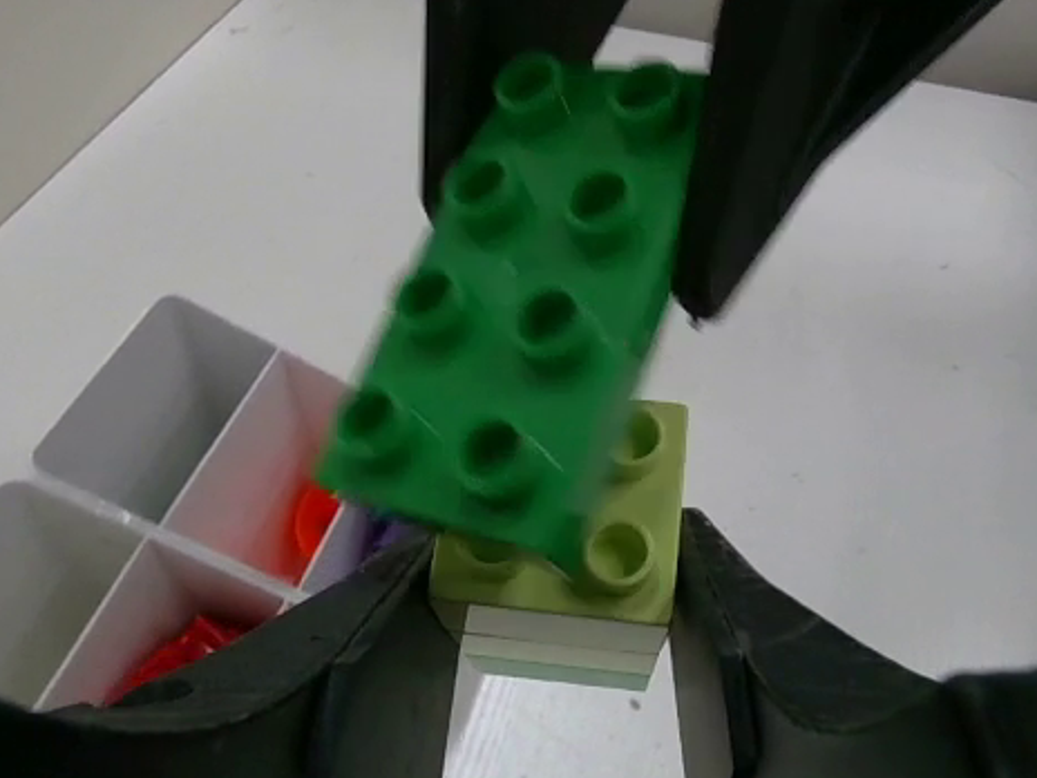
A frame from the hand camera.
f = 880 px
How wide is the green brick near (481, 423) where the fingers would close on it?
3.0 cm
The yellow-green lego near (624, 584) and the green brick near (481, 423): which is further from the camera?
the yellow-green lego
